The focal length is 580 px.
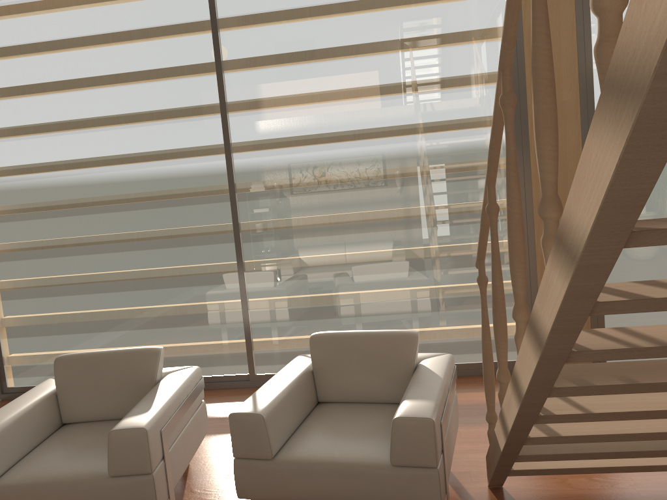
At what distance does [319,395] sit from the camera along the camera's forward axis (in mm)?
2999

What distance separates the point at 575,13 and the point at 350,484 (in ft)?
11.5

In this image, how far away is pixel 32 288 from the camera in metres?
4.73

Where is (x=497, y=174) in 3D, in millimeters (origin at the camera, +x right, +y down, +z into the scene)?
(1195, -547, 4197)

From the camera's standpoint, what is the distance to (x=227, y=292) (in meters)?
4.55

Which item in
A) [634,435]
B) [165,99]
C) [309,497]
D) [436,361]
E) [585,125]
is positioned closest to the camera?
[634,435]

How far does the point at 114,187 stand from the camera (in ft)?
14.9

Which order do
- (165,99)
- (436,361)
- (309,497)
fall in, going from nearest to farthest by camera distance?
(309,497)
(436,361)
(165,99)

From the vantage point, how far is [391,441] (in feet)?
7.49

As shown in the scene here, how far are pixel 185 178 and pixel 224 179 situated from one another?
0.31 meters

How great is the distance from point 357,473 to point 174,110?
10.4ft

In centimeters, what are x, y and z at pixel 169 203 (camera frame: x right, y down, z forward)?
(-129, -36, 452)

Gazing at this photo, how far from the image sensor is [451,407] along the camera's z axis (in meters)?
2.83

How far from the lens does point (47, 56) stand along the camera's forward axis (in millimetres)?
4505

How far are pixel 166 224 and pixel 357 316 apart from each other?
166cm

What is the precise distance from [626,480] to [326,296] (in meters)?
2.35

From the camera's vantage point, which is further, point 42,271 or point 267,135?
point 42,271

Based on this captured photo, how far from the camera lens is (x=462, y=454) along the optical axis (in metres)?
3.14

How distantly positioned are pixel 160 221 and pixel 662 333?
3.77 meters

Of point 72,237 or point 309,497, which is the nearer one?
point 309,497

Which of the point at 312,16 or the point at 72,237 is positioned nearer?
the point at 312,16

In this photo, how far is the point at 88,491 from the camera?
2.42 meters

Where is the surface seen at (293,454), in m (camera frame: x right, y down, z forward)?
(-0.17, 0.87, 2.46)
